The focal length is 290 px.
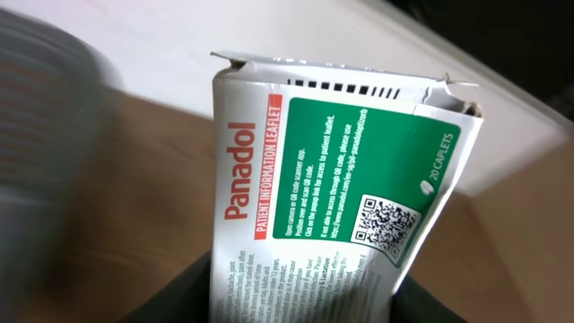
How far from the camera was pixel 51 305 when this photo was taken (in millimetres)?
360

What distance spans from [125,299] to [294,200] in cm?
44.7

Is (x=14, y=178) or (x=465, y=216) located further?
(x=465, y=216)

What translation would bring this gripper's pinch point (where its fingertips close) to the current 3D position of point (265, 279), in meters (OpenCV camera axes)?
(-0.005, -0.005, -0.025)

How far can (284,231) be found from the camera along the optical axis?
6.6 cm

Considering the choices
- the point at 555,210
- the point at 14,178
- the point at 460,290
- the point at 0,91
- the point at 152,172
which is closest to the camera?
the point at 0,91

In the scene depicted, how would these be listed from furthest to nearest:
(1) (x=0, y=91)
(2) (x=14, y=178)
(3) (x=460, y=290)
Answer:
(3) (x=460, y=290)
(2) (x=14, y=178)
(1) (x=0, y=91)

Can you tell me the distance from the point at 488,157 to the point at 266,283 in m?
1.200

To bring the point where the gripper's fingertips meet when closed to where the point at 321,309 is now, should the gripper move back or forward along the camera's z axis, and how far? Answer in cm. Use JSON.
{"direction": "back", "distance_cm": 2.2}

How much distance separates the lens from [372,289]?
2.85 inches

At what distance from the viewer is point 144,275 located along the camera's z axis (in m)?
0.429

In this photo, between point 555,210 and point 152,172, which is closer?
point 152,172

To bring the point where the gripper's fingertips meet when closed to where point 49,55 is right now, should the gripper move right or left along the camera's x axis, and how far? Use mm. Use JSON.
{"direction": "left", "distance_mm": 207}

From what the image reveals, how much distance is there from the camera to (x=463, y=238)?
940mm

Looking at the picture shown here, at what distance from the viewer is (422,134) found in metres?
0.059

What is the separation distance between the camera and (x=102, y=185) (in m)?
0.472

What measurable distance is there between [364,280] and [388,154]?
0.033m

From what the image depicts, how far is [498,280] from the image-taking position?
89.6 centimetres

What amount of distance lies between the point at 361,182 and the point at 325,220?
0.012 m

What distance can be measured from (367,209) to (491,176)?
121.8cm

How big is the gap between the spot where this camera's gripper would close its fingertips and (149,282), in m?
0.416

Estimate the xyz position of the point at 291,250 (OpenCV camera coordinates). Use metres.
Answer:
(0.001, 0.021, 0.068)

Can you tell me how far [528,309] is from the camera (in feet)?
2.842

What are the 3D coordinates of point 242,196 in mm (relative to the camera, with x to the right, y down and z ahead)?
(-10, 8, 63)

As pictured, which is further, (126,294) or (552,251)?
(552,251)

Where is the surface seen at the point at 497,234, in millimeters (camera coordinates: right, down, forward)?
(710, 247, 981)
